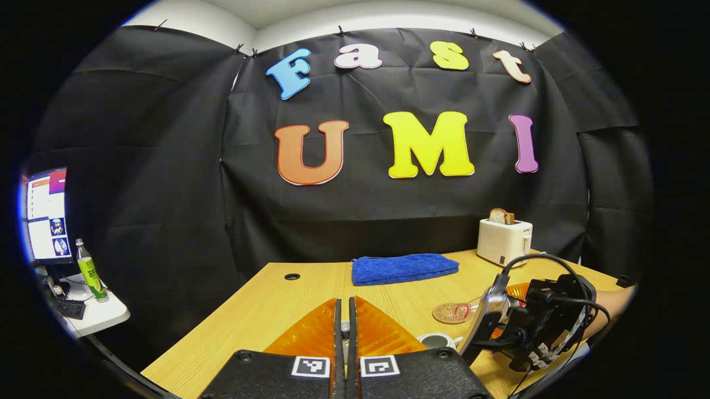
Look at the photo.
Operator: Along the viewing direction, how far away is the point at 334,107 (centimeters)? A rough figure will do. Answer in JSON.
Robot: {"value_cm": 82}
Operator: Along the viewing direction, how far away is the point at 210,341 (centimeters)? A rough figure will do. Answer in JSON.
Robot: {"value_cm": 24}
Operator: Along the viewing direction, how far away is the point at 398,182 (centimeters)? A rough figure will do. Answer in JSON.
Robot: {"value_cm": 77}
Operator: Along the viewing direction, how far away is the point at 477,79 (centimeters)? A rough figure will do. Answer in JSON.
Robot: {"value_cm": 75}
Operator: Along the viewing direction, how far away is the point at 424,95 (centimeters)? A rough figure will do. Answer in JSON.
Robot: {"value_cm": 77}
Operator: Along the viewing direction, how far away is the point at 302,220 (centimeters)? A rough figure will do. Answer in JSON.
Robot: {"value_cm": 78}
